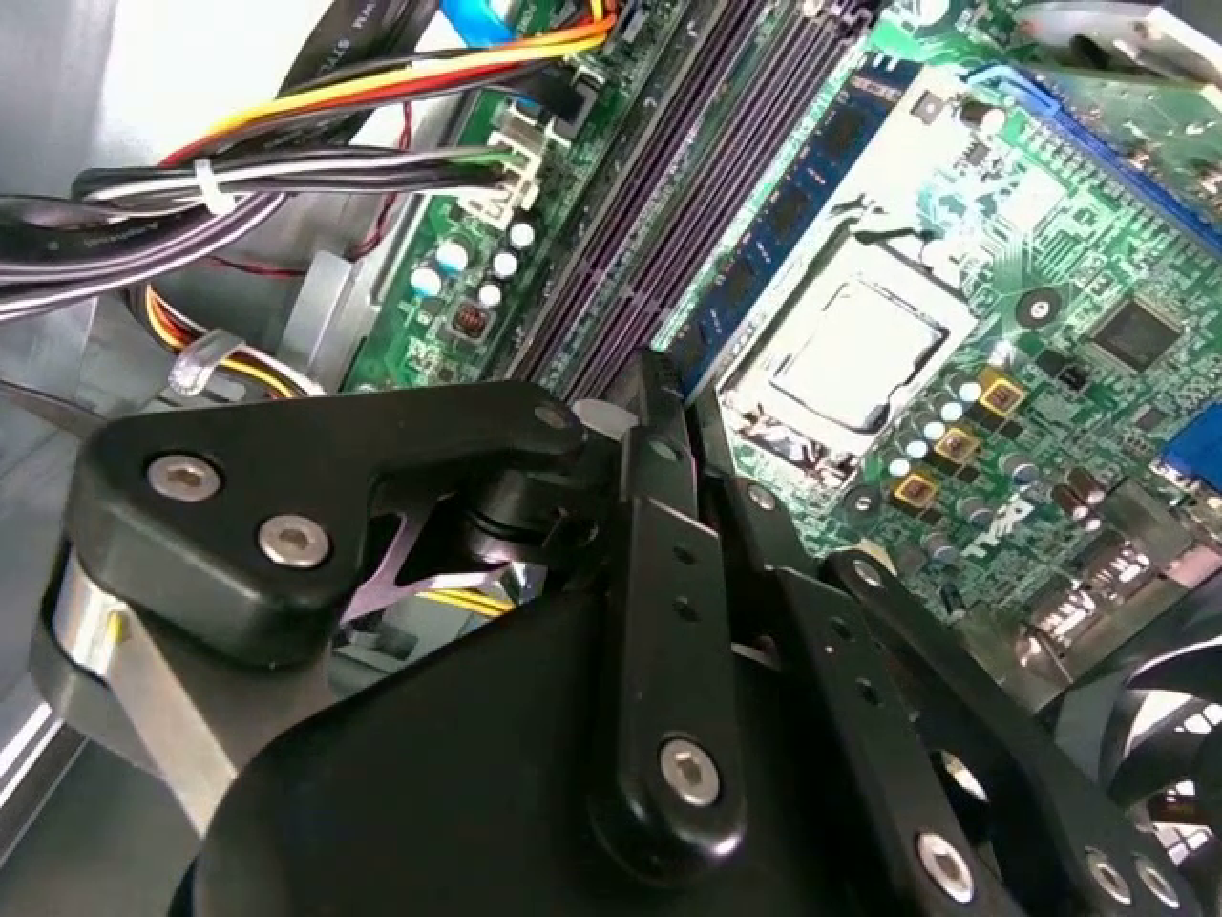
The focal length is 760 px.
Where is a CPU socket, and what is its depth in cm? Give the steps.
Pixel: (867, 325)
Opposite edges: (793, 429), (916, 264)
Size in the image = sqrt((916 - 793)^2 + (429 - 264)^2) = 206 px
Actual size ≈ 5.5 cm
Distance = focal length * actual size / size in the image = 760 * 5.5 / 206 = 20.3 cm
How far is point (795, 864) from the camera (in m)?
0.07
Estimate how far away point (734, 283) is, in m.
0.16
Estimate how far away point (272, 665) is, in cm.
7.1
